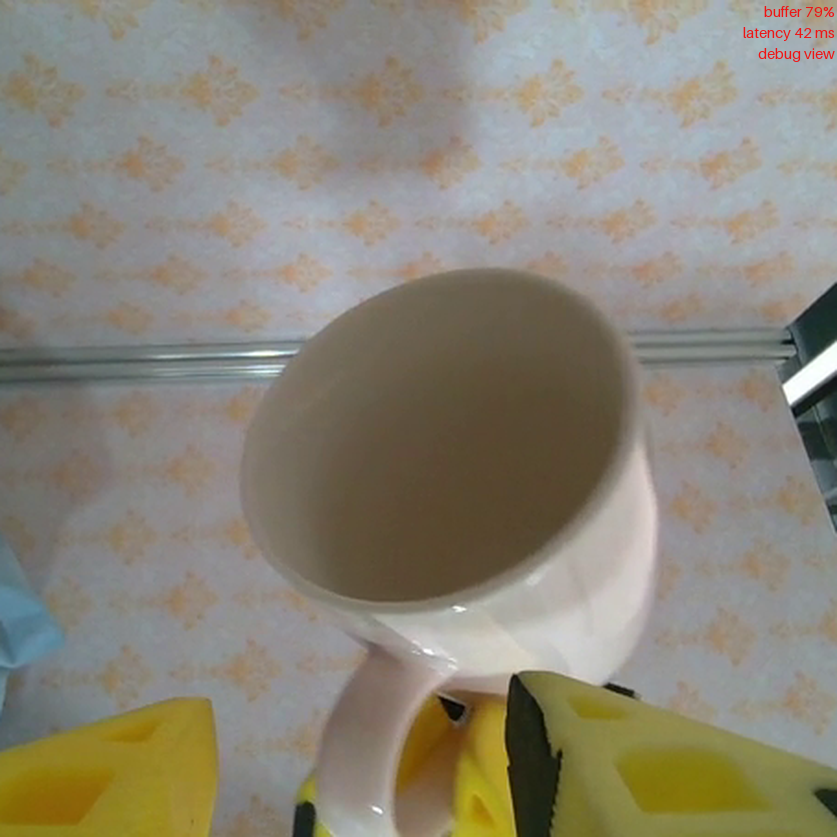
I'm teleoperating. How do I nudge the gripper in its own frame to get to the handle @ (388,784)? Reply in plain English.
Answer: 1 cm to the right, 5 cm down and 3 cm forward to reach the handle @ (388,784).
